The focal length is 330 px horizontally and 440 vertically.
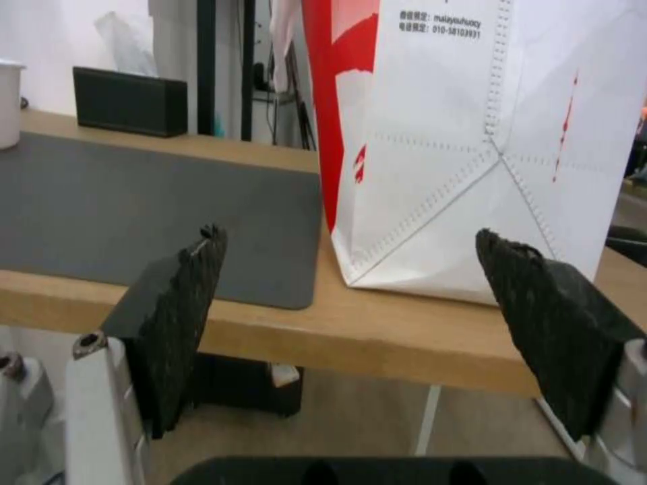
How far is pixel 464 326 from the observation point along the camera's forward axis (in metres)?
0.246

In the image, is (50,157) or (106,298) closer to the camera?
(106,298)

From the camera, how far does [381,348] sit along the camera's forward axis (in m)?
0.220

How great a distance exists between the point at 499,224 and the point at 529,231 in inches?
0.90

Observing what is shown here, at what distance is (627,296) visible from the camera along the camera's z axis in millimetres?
342

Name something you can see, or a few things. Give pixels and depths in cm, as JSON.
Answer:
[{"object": "tissue box", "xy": [129, 101], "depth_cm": 73.9}, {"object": "takeout bag", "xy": [472, 148], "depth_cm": 24.3}, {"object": "mat", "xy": [135, 209], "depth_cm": 37.6}]

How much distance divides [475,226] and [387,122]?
0.090 meters

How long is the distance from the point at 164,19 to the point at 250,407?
979 mm

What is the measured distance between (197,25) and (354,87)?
86.2cm

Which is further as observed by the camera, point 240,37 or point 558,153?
point 240,37

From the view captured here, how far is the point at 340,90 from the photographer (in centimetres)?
27.3

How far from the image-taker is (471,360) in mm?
220

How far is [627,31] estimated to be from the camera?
0.225m

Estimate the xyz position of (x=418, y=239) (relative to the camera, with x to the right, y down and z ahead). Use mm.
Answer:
(75, -2, 260)

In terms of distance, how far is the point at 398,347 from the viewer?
0.721 feet

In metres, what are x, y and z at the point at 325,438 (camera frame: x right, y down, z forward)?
(0.006, 0.528, 1.175)

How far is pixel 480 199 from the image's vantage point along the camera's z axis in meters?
0.248

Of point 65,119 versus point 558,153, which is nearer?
point 558,153
